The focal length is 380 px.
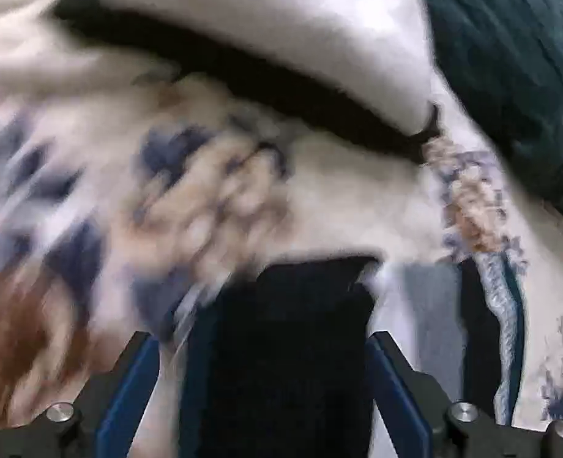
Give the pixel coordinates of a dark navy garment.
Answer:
[287, 402]

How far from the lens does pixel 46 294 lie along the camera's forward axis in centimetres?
14.2

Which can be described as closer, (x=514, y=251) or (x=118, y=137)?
(x=118, y=137)

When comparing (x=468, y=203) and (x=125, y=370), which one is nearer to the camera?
(x=125, y=370)

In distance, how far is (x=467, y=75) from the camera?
390 mm

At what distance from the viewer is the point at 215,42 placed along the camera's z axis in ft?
0.674

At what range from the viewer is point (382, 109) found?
25.6cm

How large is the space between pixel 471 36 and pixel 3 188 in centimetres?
49.4

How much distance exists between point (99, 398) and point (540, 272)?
507 millimetres

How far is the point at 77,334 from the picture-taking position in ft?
0.473

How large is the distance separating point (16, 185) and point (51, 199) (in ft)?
0.066

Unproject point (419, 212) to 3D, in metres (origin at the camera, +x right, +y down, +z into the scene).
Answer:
(0.113, -0.013, 0.295)

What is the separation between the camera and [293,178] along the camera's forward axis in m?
0.236

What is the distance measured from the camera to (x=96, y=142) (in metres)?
0.178

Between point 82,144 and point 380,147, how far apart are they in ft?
0.708

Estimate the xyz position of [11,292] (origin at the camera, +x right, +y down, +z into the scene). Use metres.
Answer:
(-0.118, 0.028, 0.133)

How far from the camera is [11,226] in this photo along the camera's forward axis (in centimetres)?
14.2
